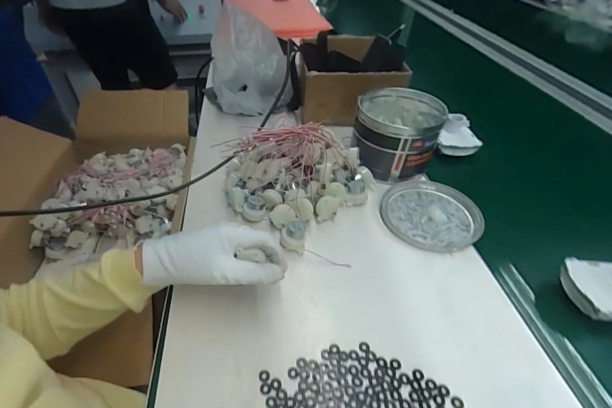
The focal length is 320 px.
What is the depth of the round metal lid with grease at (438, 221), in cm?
45.7
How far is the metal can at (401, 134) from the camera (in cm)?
51.9
